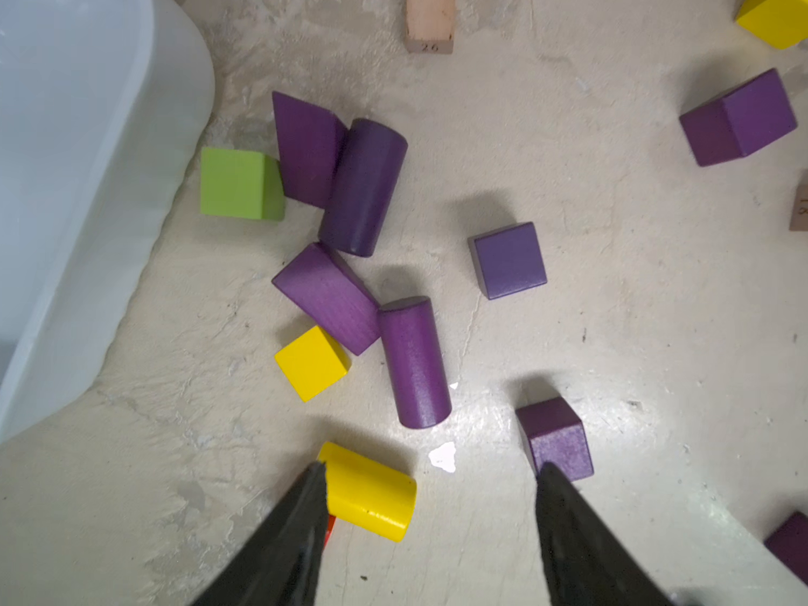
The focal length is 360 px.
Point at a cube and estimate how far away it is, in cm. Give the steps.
Position in the image: (506, 250)
Edge pixels: (475, 269), (540, 252)
Apparent size = √((540 − 475)² + (269 − 252)²) = 67 px
True size ≈ 3.3 cm
Depth = focal length × true size ÷ apparent size = 360 × 3.3 ÷ 67 = 17.7 cm
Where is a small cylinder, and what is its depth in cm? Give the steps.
Position in the image: (376, 146)
Edge pixels: (334, 178), (391, 197)
Apparent size = √((391 − 334)² + (197 − 178)²) = 60 px
True size ≈ 2.9 cm
Depth = focal length × true size ÷ apparent size = 360 × 2.9 ÷ 60 = 17.4 cm
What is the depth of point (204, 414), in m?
0.214
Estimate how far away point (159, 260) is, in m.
0.204
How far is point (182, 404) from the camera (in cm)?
21.3
